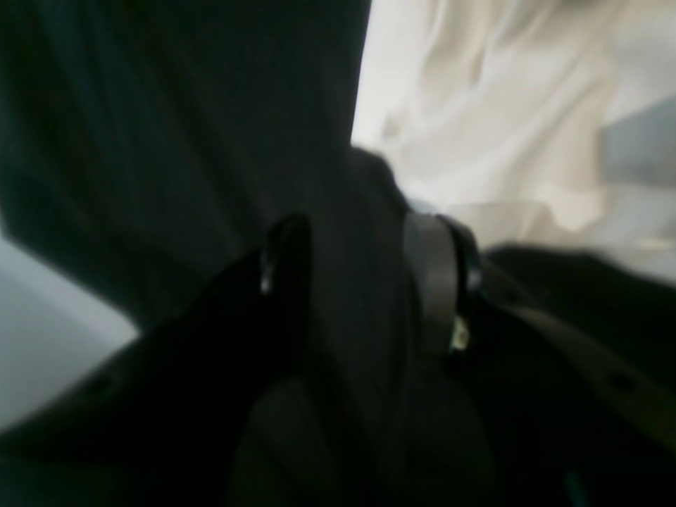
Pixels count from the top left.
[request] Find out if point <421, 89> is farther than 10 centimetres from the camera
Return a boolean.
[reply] True
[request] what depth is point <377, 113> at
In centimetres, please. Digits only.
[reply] 18.6
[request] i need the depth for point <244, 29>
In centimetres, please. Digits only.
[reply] 20.5
